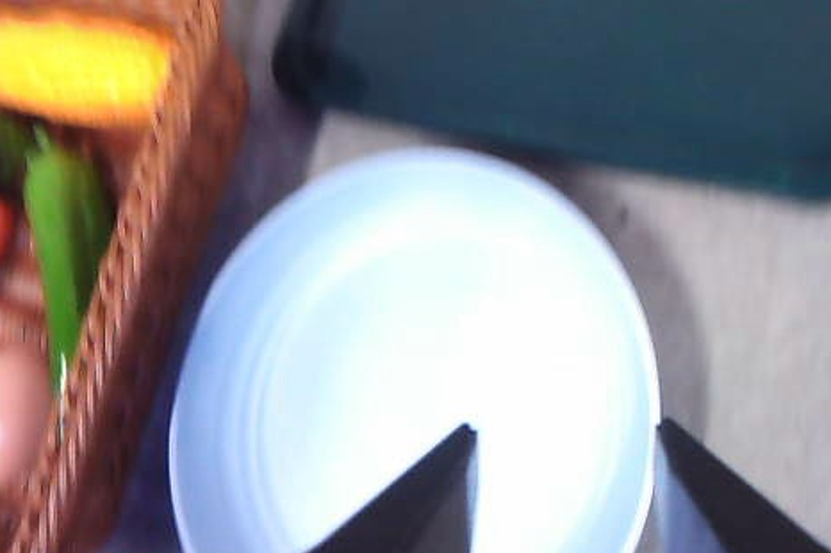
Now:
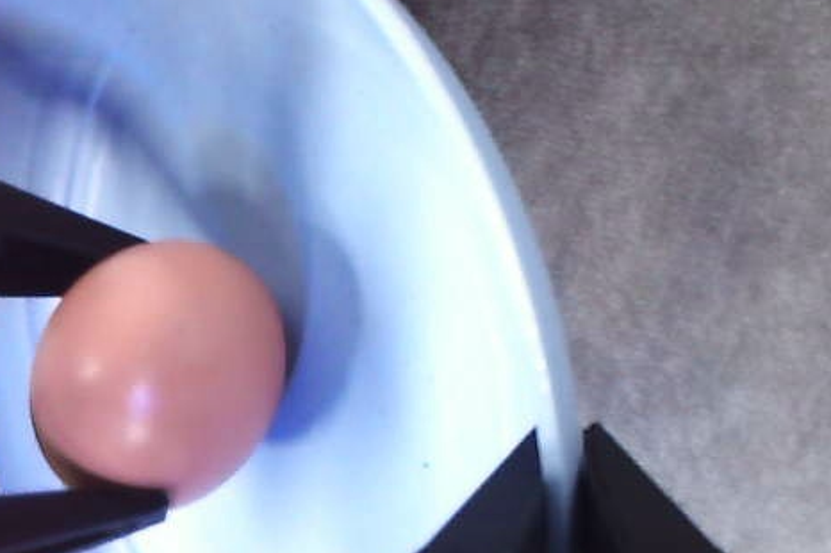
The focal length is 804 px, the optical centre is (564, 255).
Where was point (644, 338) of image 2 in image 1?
hidden
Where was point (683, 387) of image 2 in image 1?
hidden
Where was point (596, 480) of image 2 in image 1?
on the gripper
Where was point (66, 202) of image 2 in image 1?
out of view
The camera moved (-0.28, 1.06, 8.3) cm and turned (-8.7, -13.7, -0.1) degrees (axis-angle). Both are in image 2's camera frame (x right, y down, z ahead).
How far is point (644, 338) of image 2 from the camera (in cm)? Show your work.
In image 1: hidden, so can't triangulate
Depth ~ 23.8 cm
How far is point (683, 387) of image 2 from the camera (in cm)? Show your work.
In image 1: hidden, so can't triangulate
Depth ~ 22.9 cm
